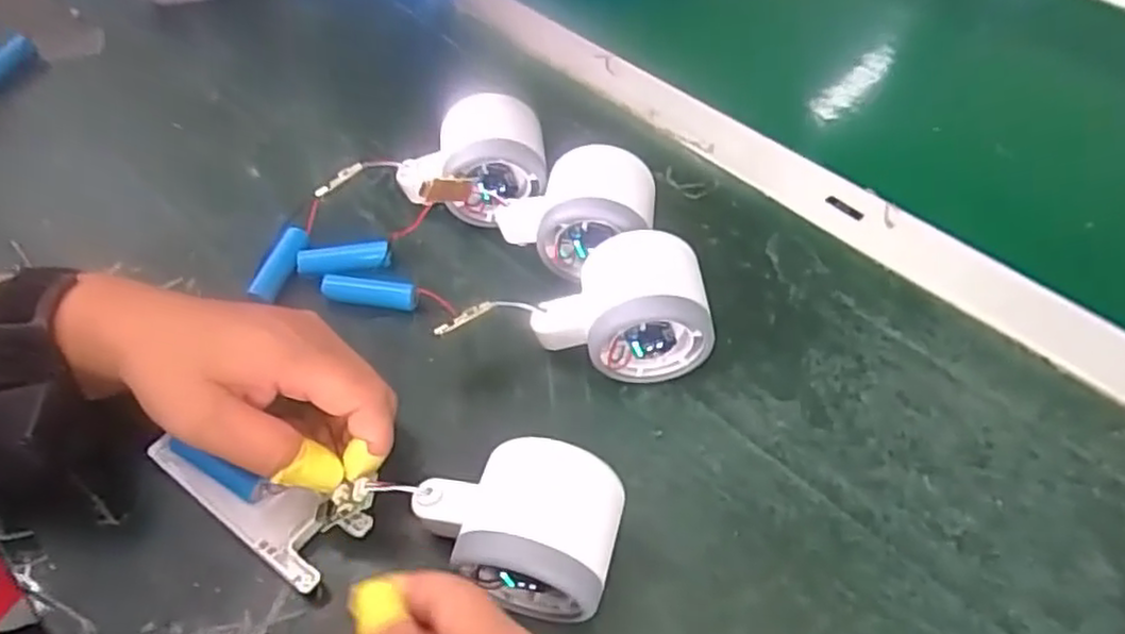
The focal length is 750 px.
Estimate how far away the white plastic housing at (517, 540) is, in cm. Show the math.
Opposite edges: (411, 508), (624, 508)
Real size ≈ 8.6 cm
Apparent size = 624 − 411 = 213 px
Depth = focal length × real size / apparent size = 750 × 8.6 / 213 = 30.3 cm
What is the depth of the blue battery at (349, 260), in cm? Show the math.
Opposite edges: (296, 263), (391, 253)
Real size ≈ 5.2 cm
Apparent size = √((391 − 296)² + (263 − 253)²) = 96 px
Depth = focal length × real size / apparent size = 750 × 5.2 / 96 = 40.6 cm
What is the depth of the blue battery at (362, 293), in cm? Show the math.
Opposite edges: (320, 285), (416, 298)
Real size ≈ 5.2 cm
Apparent size = √((416 − 320)² + (298 − 285)²) = 97 px
Depth = focal length × real size / apparent size = 750 × 5.2 / 97 = 40.2 cm
